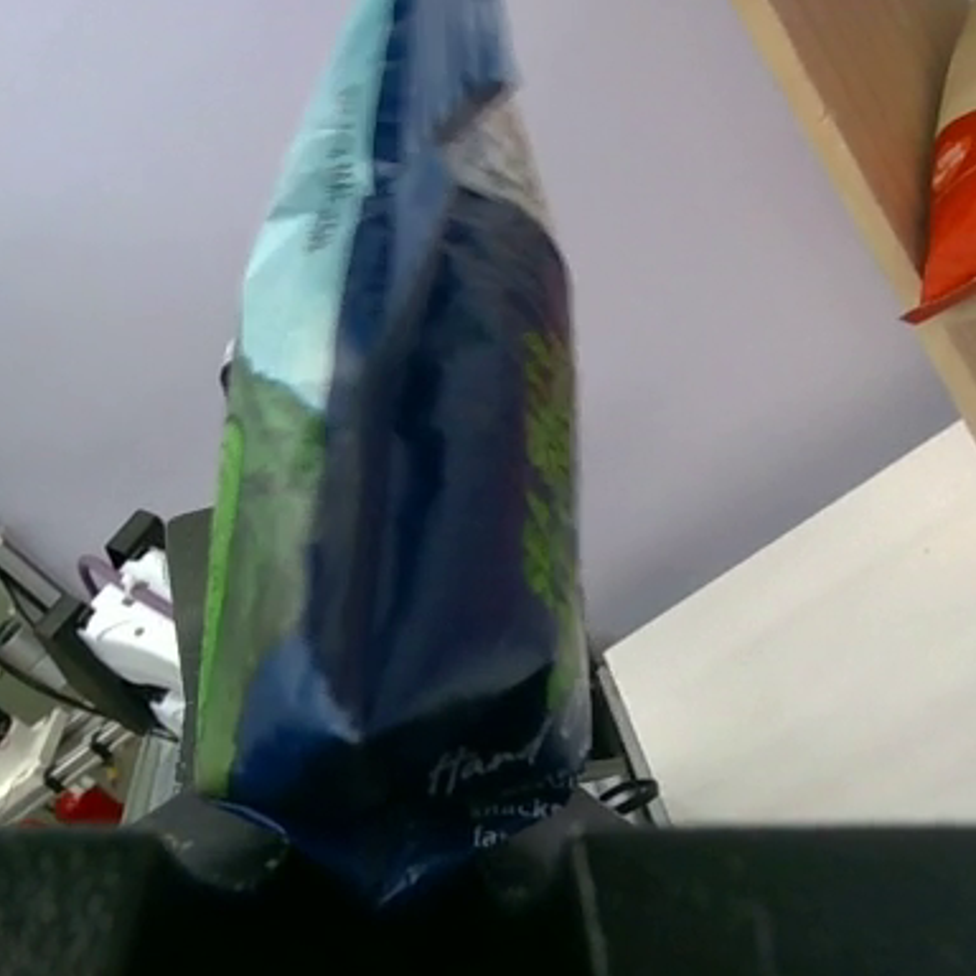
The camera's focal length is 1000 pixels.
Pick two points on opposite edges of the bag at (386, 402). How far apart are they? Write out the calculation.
True span ≈ 3.4 cm
Edges: (229, 390), (573, 418)
Span in pixels = sqrt((573 - 229)^2 + (418 - 390)^2) = 345 px
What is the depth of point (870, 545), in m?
0.692
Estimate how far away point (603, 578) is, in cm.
82.3
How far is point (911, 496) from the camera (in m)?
0.700
